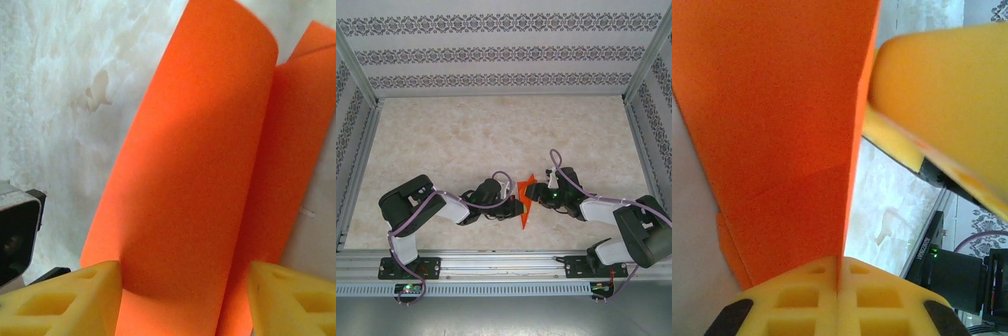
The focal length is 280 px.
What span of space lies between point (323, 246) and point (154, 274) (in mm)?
55

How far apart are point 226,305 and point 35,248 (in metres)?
0.354

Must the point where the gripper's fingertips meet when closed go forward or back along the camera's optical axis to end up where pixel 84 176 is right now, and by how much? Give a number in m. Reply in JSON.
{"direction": "forward", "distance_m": 0.140}

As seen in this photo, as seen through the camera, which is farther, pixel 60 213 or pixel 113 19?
pixel 60 213

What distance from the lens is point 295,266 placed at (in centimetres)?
9.0

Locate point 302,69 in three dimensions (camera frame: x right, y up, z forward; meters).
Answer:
(0.042, 0.031, 0.084)

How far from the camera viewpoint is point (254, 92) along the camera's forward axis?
0.080 m

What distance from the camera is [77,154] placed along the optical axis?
0.798 ft

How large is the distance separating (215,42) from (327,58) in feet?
0.110

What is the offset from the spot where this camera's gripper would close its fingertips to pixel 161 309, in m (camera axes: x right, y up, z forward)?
(-0.008, -0.012, 0.000)

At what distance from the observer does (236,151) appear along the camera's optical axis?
3.25 inches

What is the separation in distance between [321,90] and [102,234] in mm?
84

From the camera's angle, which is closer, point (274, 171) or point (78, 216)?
point (274, 171)

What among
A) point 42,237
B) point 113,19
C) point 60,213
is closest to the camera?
point 113,19

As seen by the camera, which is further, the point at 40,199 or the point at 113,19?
the point at 113,19

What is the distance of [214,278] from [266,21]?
0.091 m

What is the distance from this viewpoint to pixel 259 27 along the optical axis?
0.077 m

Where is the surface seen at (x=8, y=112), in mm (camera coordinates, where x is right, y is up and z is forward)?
(-274, 95, 488)

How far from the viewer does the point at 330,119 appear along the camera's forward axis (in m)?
0.079

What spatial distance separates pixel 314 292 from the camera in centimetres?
6.8

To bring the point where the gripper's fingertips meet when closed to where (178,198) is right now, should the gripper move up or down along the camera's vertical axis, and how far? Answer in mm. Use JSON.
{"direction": "up", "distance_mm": 27}

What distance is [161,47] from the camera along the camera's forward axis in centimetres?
14.3

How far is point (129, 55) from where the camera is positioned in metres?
0.168

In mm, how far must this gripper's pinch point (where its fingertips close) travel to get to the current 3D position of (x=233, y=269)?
19

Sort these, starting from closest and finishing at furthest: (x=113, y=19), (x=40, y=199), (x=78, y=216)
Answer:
(x=40, y=199), (x=113, y=19), (x=78, y=216)

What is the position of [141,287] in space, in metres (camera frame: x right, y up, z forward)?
(-0.009, -0.040, 0.093)

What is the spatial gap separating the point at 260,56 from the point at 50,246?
0.321 m
